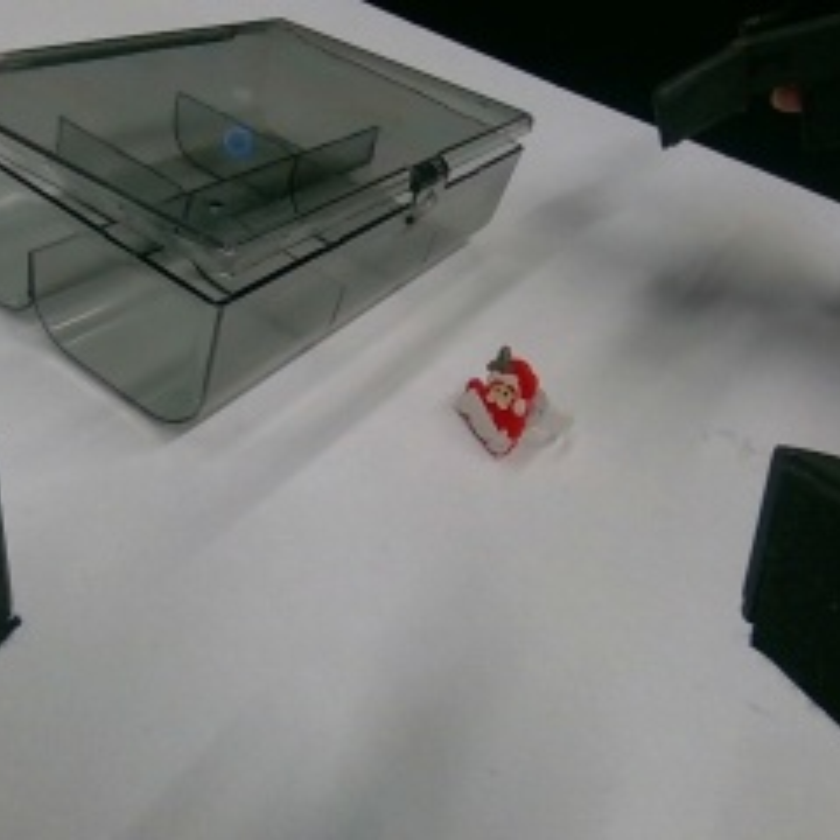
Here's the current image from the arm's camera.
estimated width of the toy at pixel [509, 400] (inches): 1.0
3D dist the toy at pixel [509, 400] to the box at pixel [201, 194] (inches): 4.6
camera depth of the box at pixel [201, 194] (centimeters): 24.2
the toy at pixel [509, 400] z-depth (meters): 0.217
